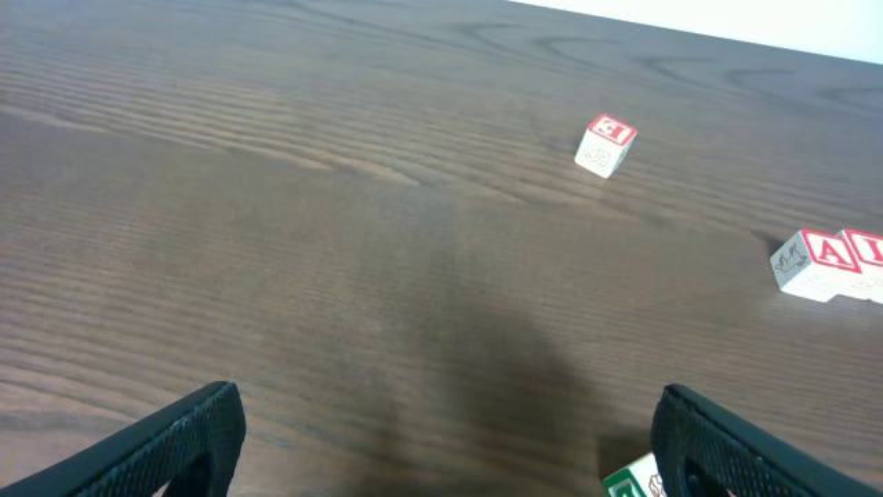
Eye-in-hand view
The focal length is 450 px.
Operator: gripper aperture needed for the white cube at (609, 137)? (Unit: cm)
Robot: approx. 3.3 centimetres
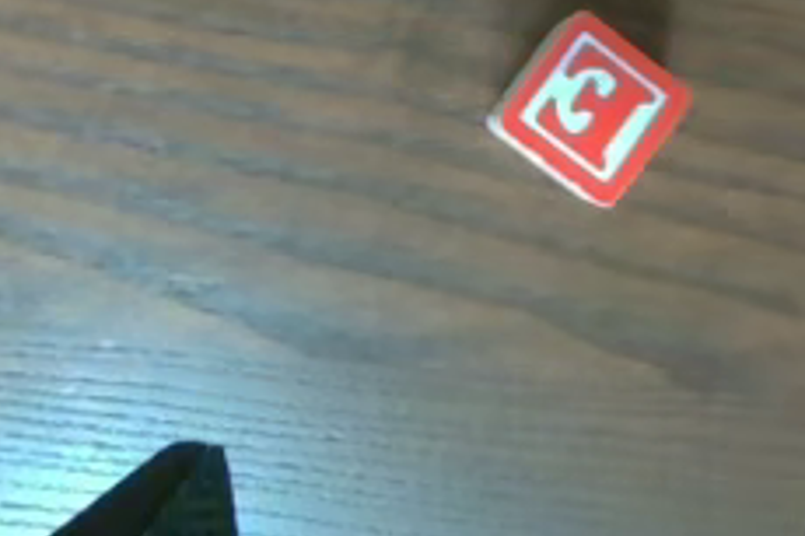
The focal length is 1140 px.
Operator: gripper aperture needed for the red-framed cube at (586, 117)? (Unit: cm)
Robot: approx. 3.1 centimetres
